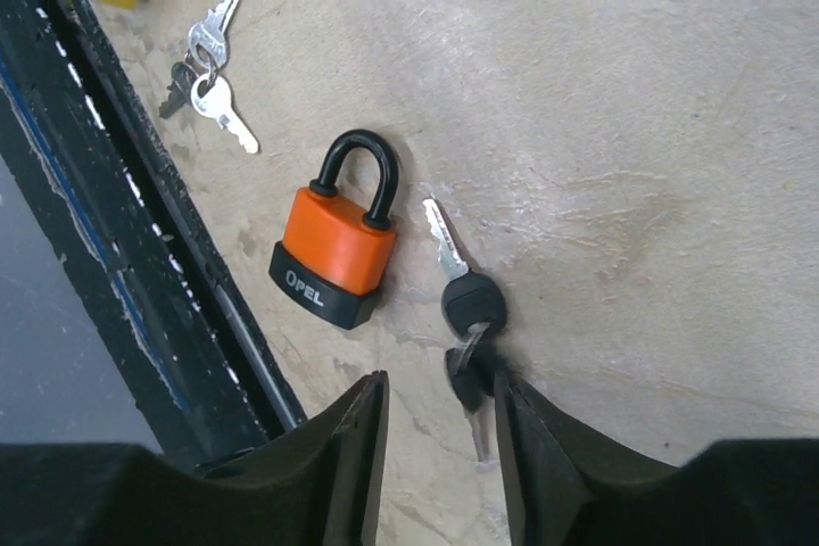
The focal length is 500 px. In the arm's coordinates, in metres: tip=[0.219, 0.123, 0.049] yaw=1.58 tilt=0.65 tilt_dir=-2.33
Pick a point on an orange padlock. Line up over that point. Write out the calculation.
Orange padlock: at (331, 253)
Spot straight below the gripper: (500, 342)
Error right in the image ≈ -0.060 m
Error up in the image ≈ 0.032 m
Image right, in the arm's axes = (cos(yaw), sin(yaw)) = (cos(1.58), sin(1.58)) = (-0.009, 1.000)
Image up, in the arm's axes = (-sin(yaw), cos(yaw)) = (-1.000, -0.009)
Move = error right · image right + error up · image up = -0.060 · (-0.009, 1.000) + 0.032 · (-1.000, -0.009) = (-0.031, -0.060) m
New position = tip + move = (0.219, 0.123) + (-0.031, -0.060) = (0.188, 0.063) m
Length of the move = √((-0.031)² + (-0.060)²) = 0.068 m
Already lined up (within 0.02 m)? 0.068 ≥ 0.02, so no
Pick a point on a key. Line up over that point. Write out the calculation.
Key: at (214, 102)
Spot straight below the gripper: (500, 342)
Error right in the image ≈ -0.138 m
Error up in the image ≈ 0.087 m
Image right, in the arm's axes = (cos(yaw), sin(yaw)) = (cos(1.58), sin(1.58)) = (-0.009, 1.000)
Image up, in the arm's axes = (-sin(yaw), cos(yaw)) = (-1.000, -0.009)
Move = error right · image right + error up · image up = -0.138 · (-0.009, 1.000) + 0.087 · (-1.000, -0.009) = (-0.086, -0.139) m
New position = tip + move = (0.219, 0.123) + (-0.086, -0.139) = (0.133, -0.016) m
Length of the move = √((-0.086)² + (-0.139)²) = 0.163 m
Already lined up (within 0.02 m)? 0.163 ≥ 0.02, so no
